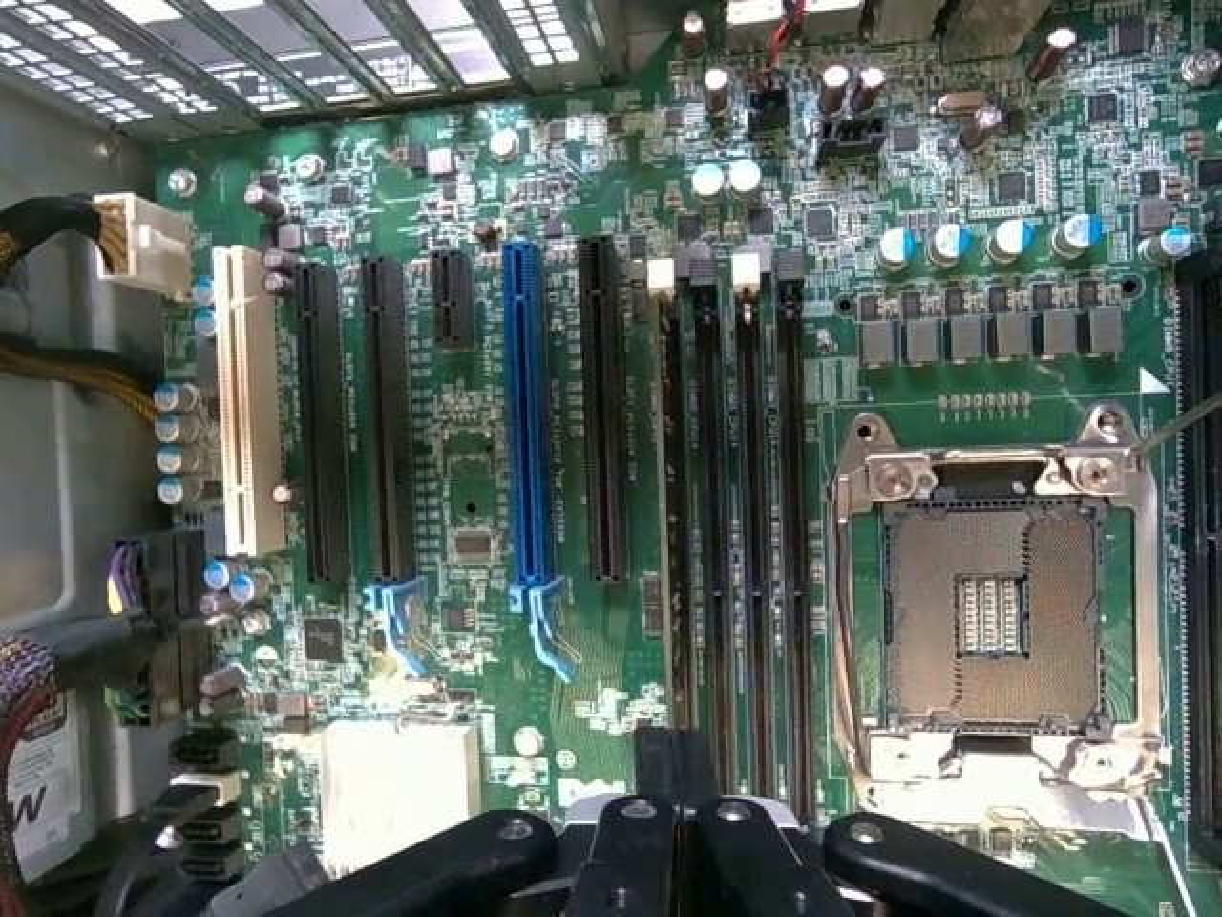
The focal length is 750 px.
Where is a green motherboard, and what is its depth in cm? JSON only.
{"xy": [778, 405], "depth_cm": 19.3}
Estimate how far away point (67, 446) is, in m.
0.202
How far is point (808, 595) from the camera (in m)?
0.195
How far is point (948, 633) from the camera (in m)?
0.189
